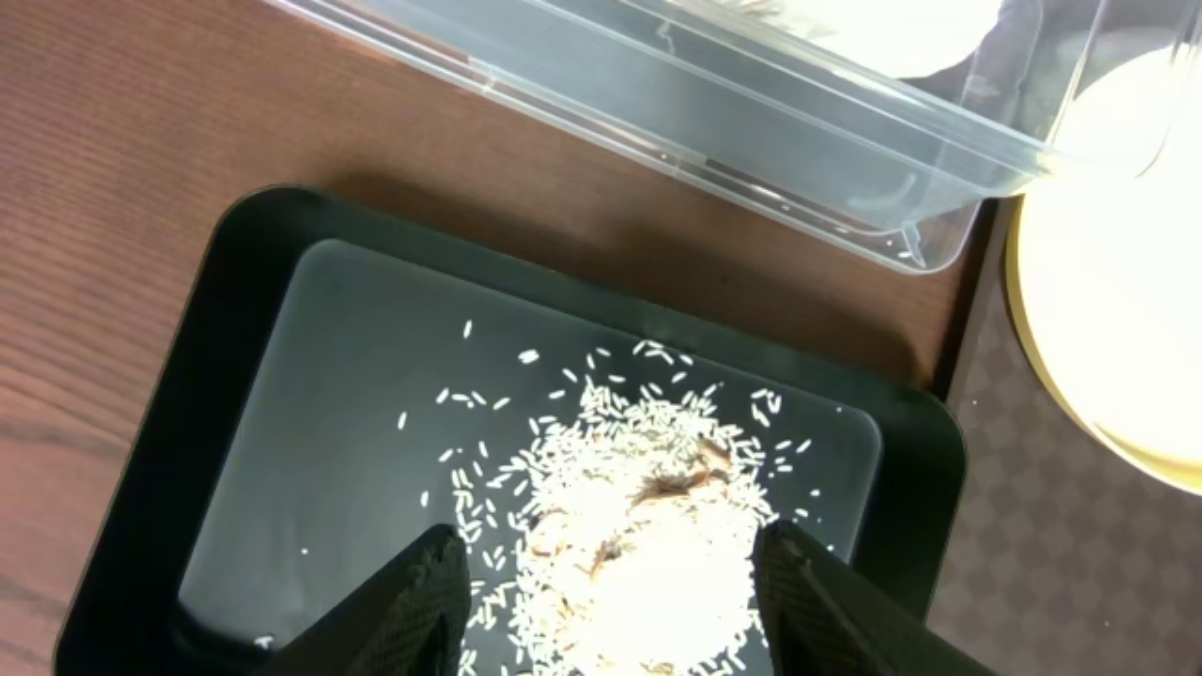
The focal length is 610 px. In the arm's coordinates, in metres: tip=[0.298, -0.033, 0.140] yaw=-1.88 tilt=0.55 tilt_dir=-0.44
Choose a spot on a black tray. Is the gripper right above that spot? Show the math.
Black tray: pixel (282, 397)
Where the gripper would land: (572, 456)
Gap right in the image ≈ -0.113 m
Gap up in the image ≈ 0.022 m
Image right, in the arm's axes = (cos(yaw), sin(yaw)) = (cos(-1.88), sin(-1.88)) = (-0.304, -0.953)
Image up, in the arm's axes = (-sin(yaw), cos(yaw)) = (0.953, -0.304)
Move = gap right × image right + gap up × image up = -0.113 × (-0.304, -0.953) + 0.022 × (0.953, -0.304) = (0.055, 0.101) m
Target = tip + move = (0.298, -0.033) + (0.055, 0.101) = (0.353, 0.068) m
Distance to move = √(0.055² + 0.101²) = 0.115 m
Lined up (within 0.02 m)? 0.115 ≥ 0.02, so no
